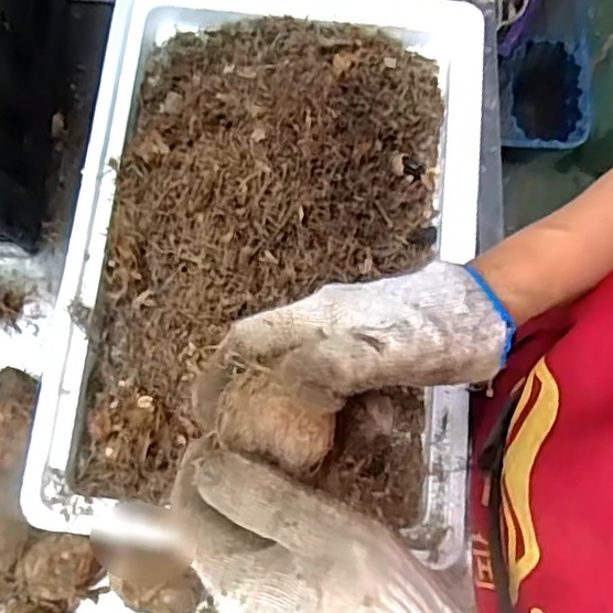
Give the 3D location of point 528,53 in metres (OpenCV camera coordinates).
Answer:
(0.435, -0.492, 1.366)

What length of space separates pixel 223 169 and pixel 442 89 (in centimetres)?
22.2

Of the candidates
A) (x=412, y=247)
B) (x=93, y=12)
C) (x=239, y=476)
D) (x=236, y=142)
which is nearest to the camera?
(x=239, y=476)

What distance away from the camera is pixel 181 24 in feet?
1.870

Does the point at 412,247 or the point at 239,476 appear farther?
the point at 412,247

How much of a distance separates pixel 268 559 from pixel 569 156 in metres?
1.354

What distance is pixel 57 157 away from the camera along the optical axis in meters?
0.551

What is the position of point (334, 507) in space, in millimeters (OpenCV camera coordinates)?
(11, 85, 276)

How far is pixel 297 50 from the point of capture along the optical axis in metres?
0.532

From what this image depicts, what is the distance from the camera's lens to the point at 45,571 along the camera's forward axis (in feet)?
1.393

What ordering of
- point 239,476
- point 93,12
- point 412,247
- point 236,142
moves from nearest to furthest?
point 239,476
point 236,142
point 412,247
point 93,12

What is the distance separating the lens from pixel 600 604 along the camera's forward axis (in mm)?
261

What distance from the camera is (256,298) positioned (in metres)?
0.464

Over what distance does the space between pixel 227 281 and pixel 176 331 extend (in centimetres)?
4.9

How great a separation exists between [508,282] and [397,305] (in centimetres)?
5.8

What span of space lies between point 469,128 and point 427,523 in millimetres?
315

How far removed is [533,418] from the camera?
13.17 inches

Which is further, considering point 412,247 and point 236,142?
point 412,247

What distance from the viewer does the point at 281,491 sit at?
26.8cm

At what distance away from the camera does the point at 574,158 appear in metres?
1.437

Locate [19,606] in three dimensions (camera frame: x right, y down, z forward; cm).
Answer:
(-19.2, 20.1, 43.1)

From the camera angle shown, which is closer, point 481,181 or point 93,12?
point 481,181

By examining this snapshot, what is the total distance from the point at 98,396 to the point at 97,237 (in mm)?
118
